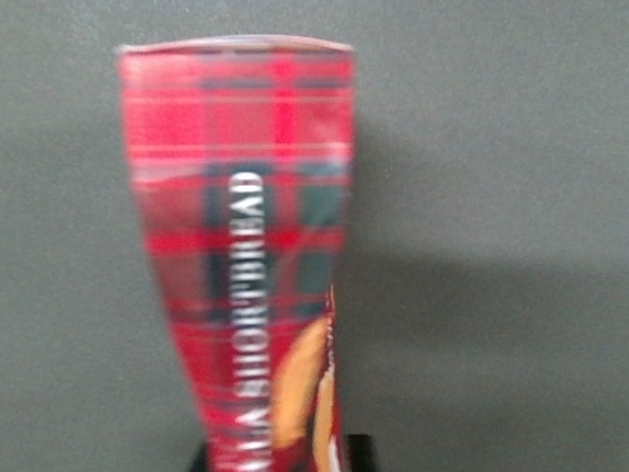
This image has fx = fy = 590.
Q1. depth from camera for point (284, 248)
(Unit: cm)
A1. 10.6 centimetres.

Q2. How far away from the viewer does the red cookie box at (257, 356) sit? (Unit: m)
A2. 0.110 metres.

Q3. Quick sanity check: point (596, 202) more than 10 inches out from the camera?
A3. No.

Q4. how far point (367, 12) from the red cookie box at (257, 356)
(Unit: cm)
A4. 13.2 centimetres.

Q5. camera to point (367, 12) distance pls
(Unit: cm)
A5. 19.6 centimetres.

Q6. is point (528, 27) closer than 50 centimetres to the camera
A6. Yes.

